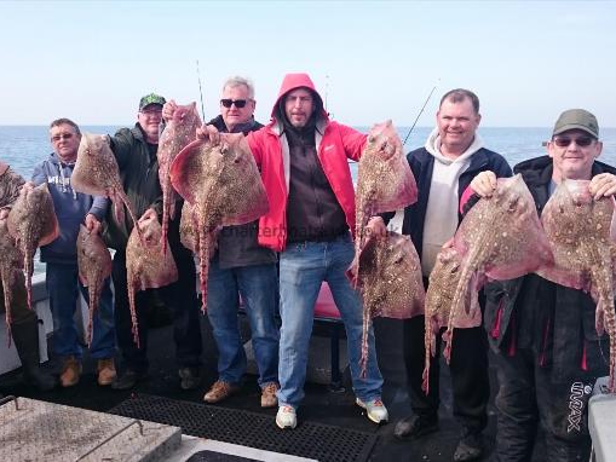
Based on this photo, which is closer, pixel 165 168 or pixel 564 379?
pixel 564 379

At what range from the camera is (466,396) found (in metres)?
4.06

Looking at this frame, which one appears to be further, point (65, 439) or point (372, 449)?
point (372, 449)

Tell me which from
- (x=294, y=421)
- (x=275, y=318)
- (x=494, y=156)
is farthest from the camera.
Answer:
(x=275, y=318)

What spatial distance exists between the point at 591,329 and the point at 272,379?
2.76 m

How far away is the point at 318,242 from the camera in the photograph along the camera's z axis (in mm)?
4232

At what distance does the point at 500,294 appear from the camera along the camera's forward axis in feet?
11.1

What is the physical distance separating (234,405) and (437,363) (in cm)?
189

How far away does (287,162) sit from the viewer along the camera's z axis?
13.7ft

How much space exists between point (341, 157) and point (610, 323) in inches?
82.5

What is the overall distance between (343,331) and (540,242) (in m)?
2.85

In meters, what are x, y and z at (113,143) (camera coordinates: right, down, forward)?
(-1.74, -0.78, 4.74)

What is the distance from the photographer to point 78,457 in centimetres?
303

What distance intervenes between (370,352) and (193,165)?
6.97ft

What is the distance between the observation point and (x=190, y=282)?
5118 millimetres

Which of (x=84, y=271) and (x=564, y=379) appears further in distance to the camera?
(x=84, y=271)

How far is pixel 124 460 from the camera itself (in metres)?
3.04

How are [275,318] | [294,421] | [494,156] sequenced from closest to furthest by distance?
[494,156], [294,421], [275,318]

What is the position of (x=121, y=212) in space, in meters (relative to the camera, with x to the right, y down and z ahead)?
(-1.58, -0.16, 4.49)

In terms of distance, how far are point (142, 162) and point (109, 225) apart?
0.69 metres

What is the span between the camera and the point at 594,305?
10.4ft

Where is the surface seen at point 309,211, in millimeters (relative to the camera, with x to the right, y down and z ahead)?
(8, -155, 4167)

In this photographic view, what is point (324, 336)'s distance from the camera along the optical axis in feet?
19.1
